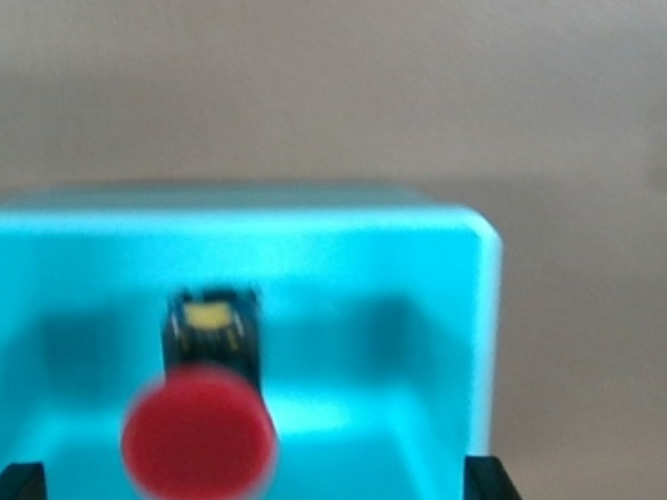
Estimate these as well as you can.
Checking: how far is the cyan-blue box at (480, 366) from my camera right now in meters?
0.182 m or so.

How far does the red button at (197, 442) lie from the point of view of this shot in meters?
About 0.167 m.

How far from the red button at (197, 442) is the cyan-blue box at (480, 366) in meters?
About 0.073 m, straight-line.

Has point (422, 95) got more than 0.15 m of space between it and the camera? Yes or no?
yes

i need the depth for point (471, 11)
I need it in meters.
0.222 m.

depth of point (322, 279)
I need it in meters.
The depth is 0.243 m.

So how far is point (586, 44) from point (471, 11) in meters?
Around 0.040 m, point to point.

